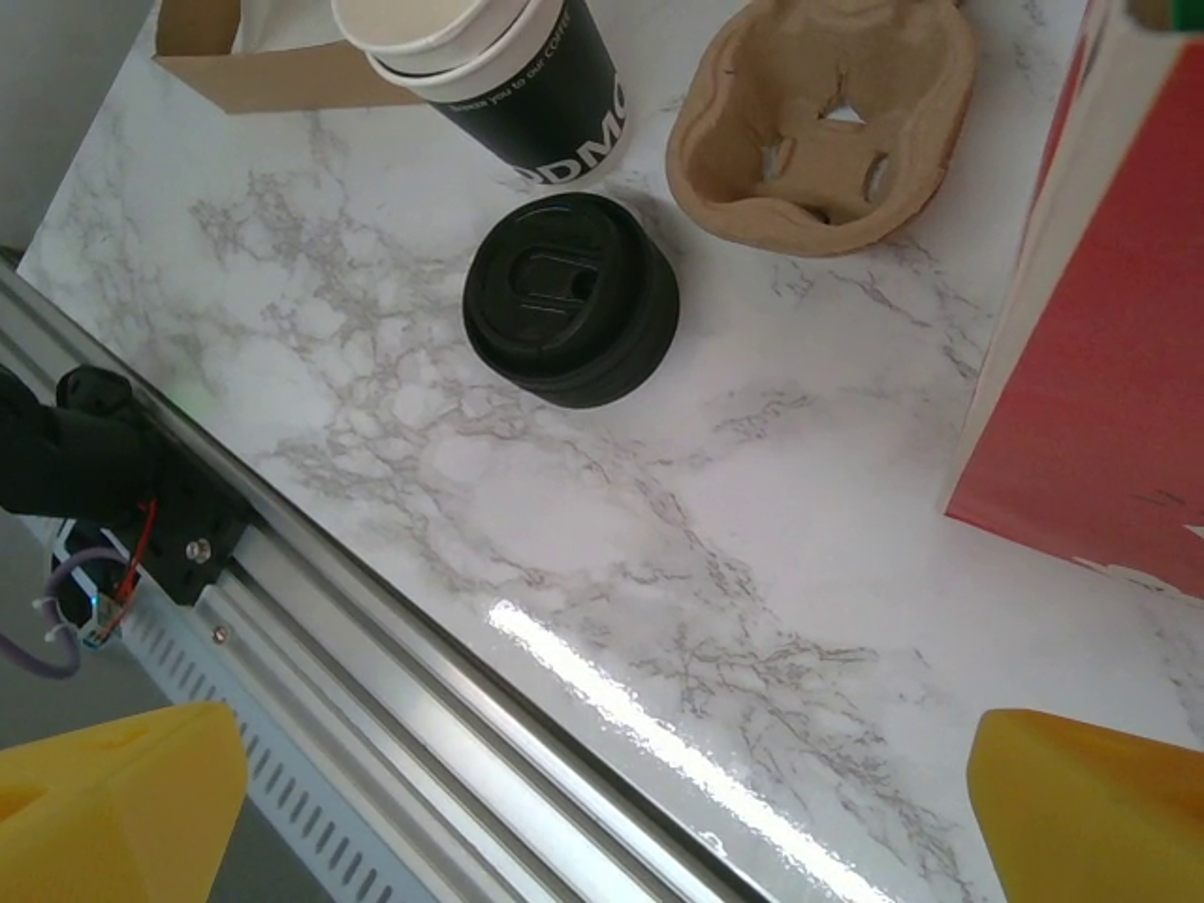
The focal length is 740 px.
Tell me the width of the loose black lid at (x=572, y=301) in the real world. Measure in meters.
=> approx. 0.094 meters
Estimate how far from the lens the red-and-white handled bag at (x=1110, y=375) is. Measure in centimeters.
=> approx. 8.6 centimeters
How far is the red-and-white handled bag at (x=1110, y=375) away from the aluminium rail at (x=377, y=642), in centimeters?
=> approx. 34.8 centimeters
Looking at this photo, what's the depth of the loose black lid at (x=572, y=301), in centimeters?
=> approx. 30.1 centimeters
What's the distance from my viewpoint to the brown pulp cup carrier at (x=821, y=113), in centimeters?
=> approx. 31.8 centimeters
